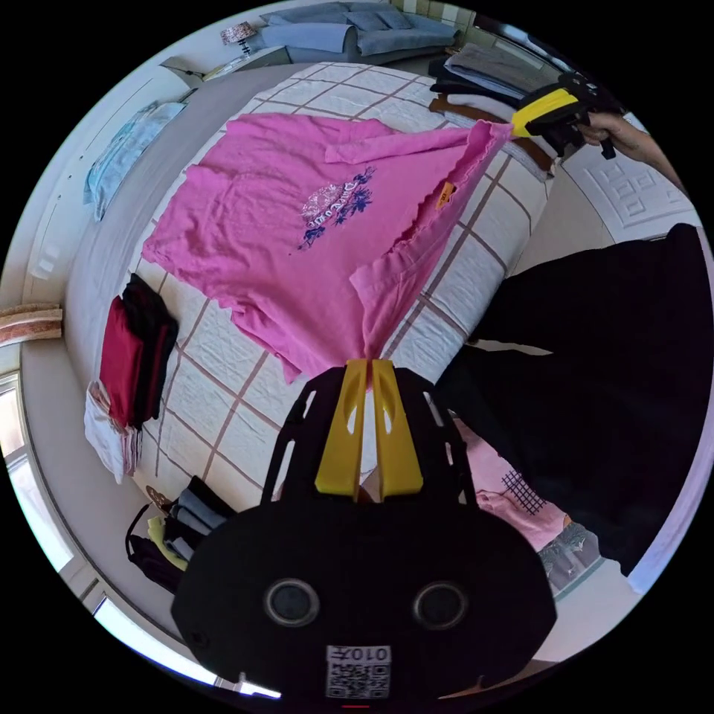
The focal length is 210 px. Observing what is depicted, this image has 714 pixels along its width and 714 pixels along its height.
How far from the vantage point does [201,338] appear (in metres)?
0.328

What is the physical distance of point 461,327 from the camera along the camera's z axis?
0.303 metres

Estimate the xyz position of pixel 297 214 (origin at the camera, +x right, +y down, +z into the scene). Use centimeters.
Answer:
(-10.2, -25.0, 28.7)

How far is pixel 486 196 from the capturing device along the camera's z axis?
0.259m

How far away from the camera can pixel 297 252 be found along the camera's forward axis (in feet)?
0.936

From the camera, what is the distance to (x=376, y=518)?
1.87 inches

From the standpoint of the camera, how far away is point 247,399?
0.342 metres

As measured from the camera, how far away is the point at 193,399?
0.347m

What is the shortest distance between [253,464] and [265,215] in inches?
18.69

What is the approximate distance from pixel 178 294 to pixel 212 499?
48.0 cm

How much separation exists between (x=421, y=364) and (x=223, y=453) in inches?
16.90

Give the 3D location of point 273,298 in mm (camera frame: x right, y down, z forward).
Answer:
(-122, -94, 276)

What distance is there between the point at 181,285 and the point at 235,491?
467 millimetres

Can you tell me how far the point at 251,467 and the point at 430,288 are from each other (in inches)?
18.40

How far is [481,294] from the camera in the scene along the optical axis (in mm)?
295

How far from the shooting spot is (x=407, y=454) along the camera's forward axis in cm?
7.1

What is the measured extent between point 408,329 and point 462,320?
0.300ft

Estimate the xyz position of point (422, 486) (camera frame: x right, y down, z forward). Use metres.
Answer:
(0.021, 0.041, 0.061)
